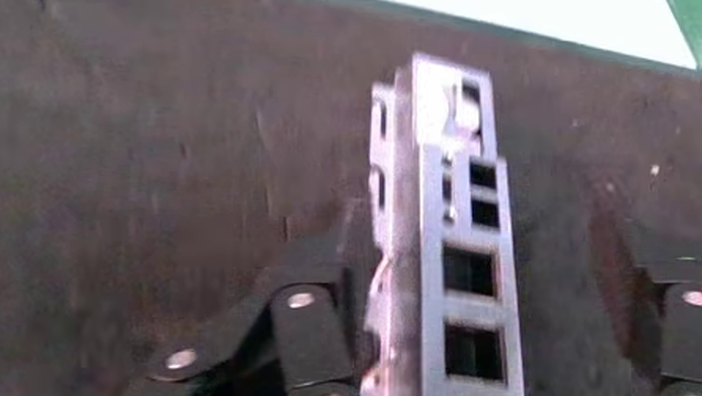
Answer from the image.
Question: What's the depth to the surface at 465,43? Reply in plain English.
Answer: The surface at 465,43 sits 0.269 m from the camera.

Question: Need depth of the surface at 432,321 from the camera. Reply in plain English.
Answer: From the lens, the surface at 432,321 is about 0.166 m away.

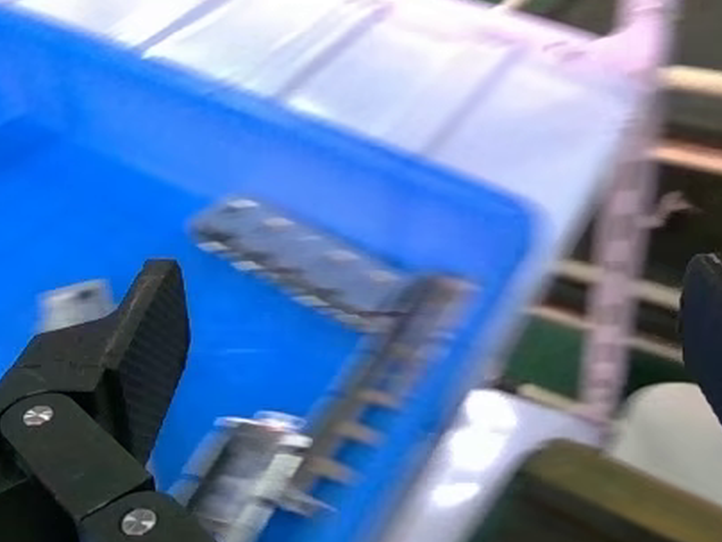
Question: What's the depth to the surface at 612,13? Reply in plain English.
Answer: The surface at 612,13 sits 1.259 m from the camera.

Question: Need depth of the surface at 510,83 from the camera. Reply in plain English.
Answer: From the lens, the surface at 510,83 is about 0.531 m away.

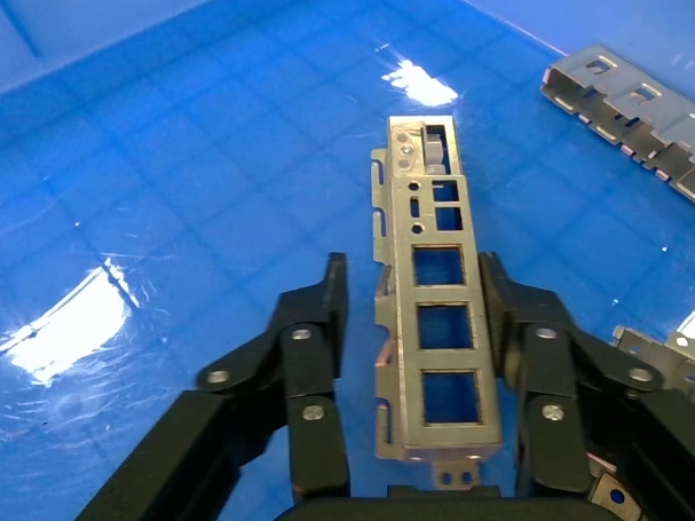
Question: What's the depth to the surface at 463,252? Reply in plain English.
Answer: The surface at 463,252 sits 0.162 m from the camera.

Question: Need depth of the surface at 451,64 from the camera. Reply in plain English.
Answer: From the lens, the surface at 451,64 is about 0.238 m away.

